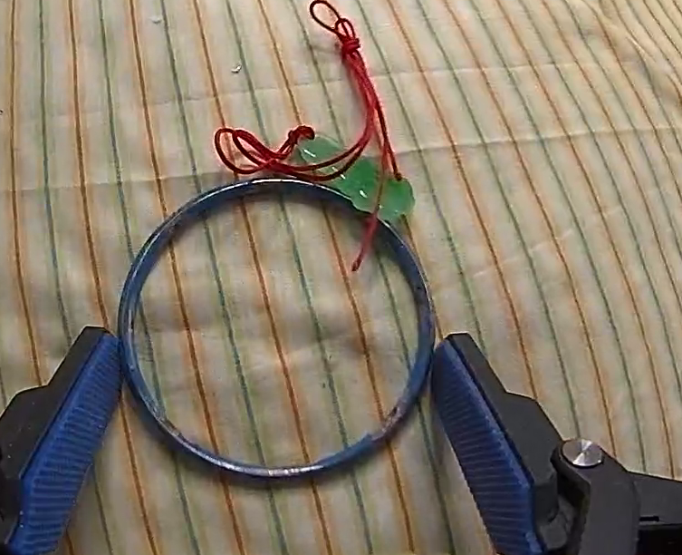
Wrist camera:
Operator: Does the surface at <66, 528> appear deeper in the image than the surface at <17, 79>? Format: JSON
Robot: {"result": false}
Operator: Need the closer of the surface at <414, 87> and the surface at <480, 540> to the camera. Format: JSON
Robot: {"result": "surface at <480, 540>"}
Operator: distance from camera to the surface at <281, 230> in metres? Format: JSON
Robot: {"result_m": 0.130}
Operator: So how far away from us is the surface at <1, 82> in this picture in metres? Format: JSON
Robot: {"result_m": 0.127}
Operator: Distance, the surface at <480, 540> to the surface at <281, 230> in metres? Format: JSON
Robot: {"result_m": 0.089}
Operator: If I'm looking through this camera, how far away is the surface at <410, 103> in metres? Format: JSON
Robot: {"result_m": 0.144}
